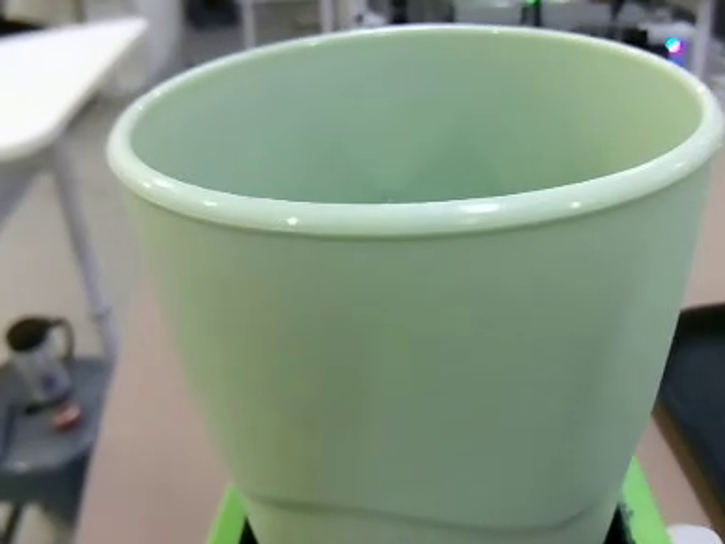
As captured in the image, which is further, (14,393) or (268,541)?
(14,393)

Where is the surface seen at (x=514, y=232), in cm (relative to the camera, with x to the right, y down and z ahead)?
(1.3, -0.3, 5.8)

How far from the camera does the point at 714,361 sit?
352 millimetres

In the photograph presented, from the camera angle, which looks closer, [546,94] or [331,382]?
[331,382]

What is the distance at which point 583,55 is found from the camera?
10.8 cm

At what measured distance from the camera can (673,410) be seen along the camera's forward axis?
31.2 cm

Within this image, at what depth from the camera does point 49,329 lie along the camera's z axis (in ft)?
3.14

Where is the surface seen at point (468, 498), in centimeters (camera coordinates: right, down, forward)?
(1.3, 2.7, 7.9)

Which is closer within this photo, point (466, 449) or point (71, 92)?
point (466, 449)

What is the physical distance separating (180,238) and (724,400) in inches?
13.45

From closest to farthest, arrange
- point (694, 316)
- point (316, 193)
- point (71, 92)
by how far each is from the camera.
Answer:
point (316, 193)
point (694, 316)
point (71, 92)

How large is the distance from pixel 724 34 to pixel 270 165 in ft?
14.00

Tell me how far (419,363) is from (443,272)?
0.01 metres

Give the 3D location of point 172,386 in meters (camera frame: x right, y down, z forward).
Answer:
(-0.103, 0.062, 0.360)

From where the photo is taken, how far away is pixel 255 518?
0.327 ft

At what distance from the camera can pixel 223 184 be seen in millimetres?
112

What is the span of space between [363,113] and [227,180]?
3.0 centimetres

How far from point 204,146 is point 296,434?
0.05 m

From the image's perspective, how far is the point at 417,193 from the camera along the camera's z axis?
5.21 inches

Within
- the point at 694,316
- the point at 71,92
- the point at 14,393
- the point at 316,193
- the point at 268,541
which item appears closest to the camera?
the point at 268,541

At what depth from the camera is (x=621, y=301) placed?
6.8 cm

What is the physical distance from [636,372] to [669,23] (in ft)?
8.56

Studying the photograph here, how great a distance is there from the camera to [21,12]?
3.11 metres
